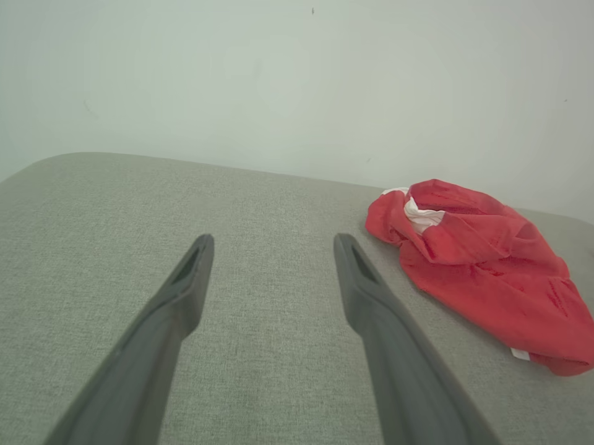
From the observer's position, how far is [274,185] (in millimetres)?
450

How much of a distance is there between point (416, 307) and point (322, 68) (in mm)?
479

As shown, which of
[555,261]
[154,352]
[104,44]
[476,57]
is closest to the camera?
[154,352]

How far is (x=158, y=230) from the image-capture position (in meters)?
0.307

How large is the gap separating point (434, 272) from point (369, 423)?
0.514 feet

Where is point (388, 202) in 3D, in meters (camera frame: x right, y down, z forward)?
(0.099, -0.022, 0.337)

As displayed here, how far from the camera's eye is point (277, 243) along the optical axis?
12.68 inches

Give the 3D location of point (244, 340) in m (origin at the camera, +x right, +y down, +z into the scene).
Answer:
(-0.041, 0.091, 0.226)

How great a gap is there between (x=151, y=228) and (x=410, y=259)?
27.2cm

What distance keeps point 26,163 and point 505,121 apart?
1.043m

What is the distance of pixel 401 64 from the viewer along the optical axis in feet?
1.950

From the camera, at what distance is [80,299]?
0.224m

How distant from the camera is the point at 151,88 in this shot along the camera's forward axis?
0.560 metres

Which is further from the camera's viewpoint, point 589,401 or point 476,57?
point 476,57

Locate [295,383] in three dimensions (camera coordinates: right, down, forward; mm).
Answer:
(-1, 116, 211)

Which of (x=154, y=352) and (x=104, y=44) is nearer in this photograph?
(x=154, y=352)

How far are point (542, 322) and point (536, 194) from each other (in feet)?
2.194

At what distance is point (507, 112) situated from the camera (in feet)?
2.182

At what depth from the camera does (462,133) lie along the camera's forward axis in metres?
0.678

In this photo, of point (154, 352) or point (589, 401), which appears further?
point (589, 401)

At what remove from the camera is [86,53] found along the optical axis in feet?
1.695

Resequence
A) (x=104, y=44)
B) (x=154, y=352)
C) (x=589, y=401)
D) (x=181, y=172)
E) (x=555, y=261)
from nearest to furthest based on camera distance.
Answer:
(x=154, y=352) → (x=589, y=401) → (x=555, y=261) → (x=181, y=172) → (x=104, y=44)
